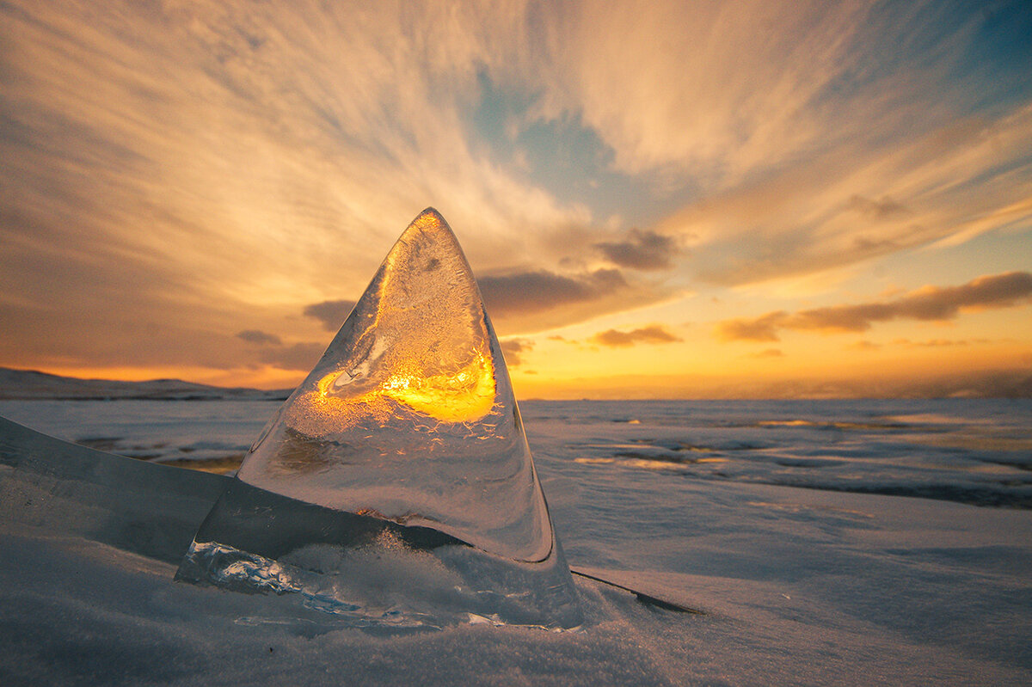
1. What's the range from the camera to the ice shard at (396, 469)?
67.1 cm
